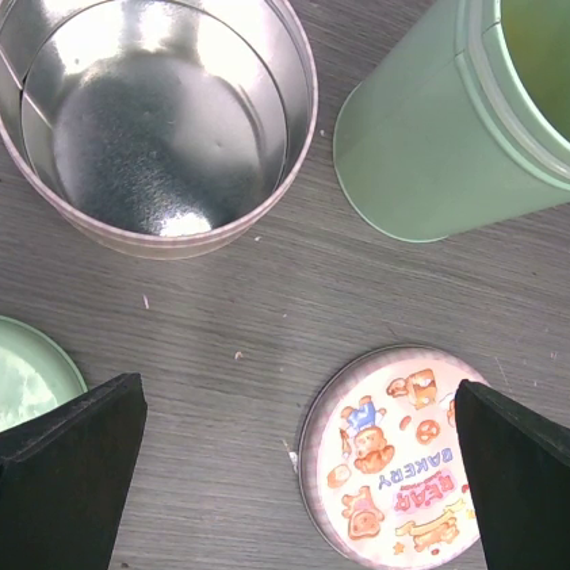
Query: If the gripper pushed the printed round lid at (382, 473) sideways away from itself, which way would the printed round lid at (382, 473) slide, right or left, from the camera's view?
Result: right
Query: If the camera turned away from the printed round lid at (382, 473) by mistake, from which edge of the view would the printed round lid at (382, 473) leave, left or right?
Result: right
